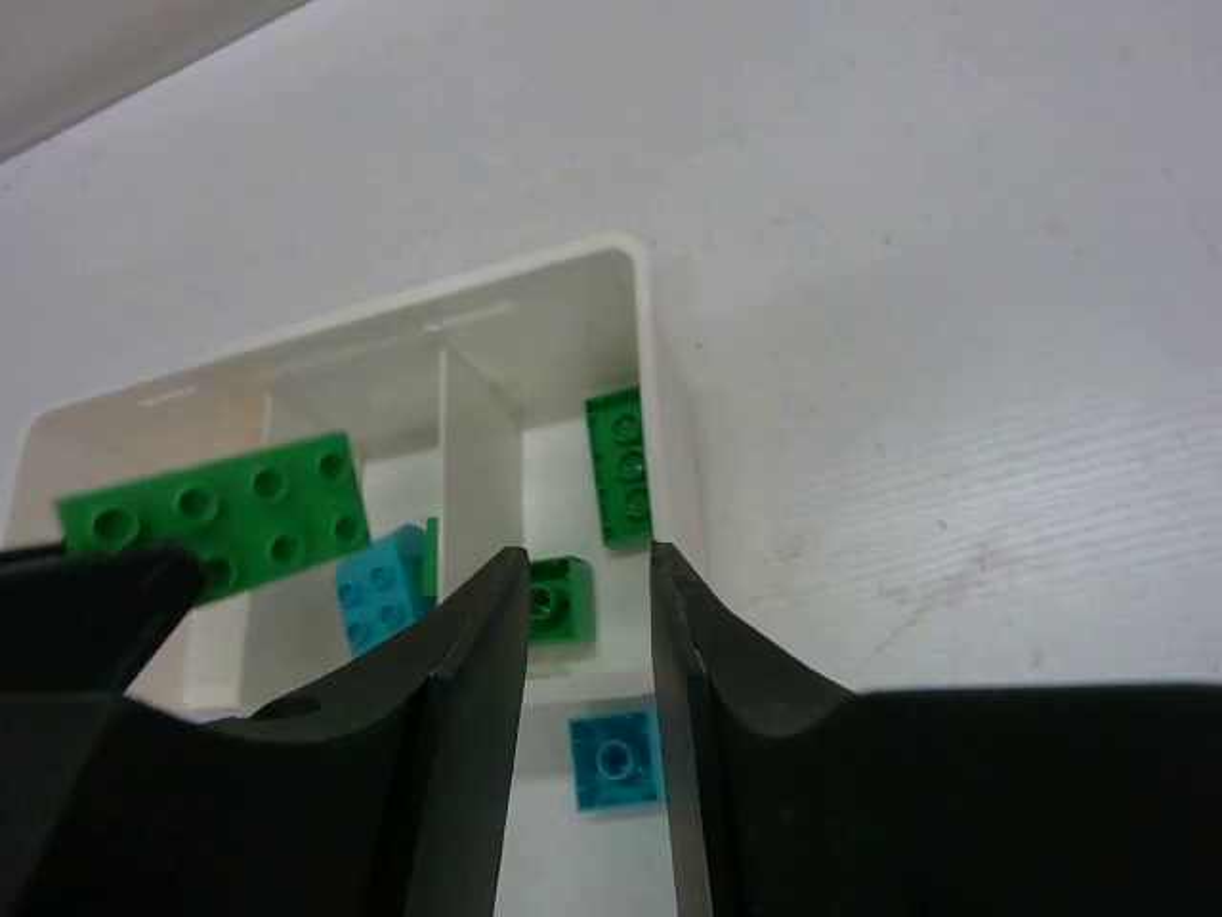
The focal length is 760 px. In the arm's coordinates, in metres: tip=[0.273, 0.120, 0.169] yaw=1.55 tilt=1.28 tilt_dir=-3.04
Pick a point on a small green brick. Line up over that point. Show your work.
Small green brick: pixel (562, 581)
Where the gripper would land: (755, 654)
Gap right in the picture ~ -0.068 m
Gap up in the picture ~ 0.029 m
Picture right, in the arm's axes = (cos(yaw), sin(yaw)) = (cos(1.55), sin(1.55)) = (0.021, 1.000)
Picture up, in the arm's axes = (-sin(yaw), cos(yaw)) = (-1.000, 0.021)
Move = gap right * picture right + gap up * picture up = -0.068 * (0.021, 1.000) + 0.029 * (-1.000, 0.021) = (-0.030, -0.067) m
Goal = tip + move = (0.273, 0.120) + (-0.030, -0.067) = (0.243, 0.053) m
Length of the move = sqrt((-0.030)**2 + (-0.067)**2) = 0.073 m
Lined up before moving (within 0.02 m)? 0.073 >= 0.02, so no
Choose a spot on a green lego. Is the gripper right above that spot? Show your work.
Green lego: pixel (264, 514)
Where the gripper would land: (755, 654)
Gap right in the picture ~ -0.070 m
Gap up in the picture ~ 0.014 m
Picture right, in the arm's axes = (cos(yaw), sin(yaw)) = (cos(1.55), sin(1.55)) = (0.021, 1.000)
Picture up, in the arm's axes = (-sin(yaw), cos(yaw)) = (-1.000, 0.021)
Move = gap right * picture right + gap up * picture up = -0.070 * (0.021, 1.000) + 0.014 * (-1.000, 0.021) = (-0.015, -0.070) m
Goal = tip + move = (0.273, 0.120) + (-0.015, -0.070) = (0.258, 0.050) m
Length of the move = sqrt((-0.015)**2 + (-0.070)**2) = 0.072 m
Lined up (within 0.02 m)? 0.072 >= 0.02, so no
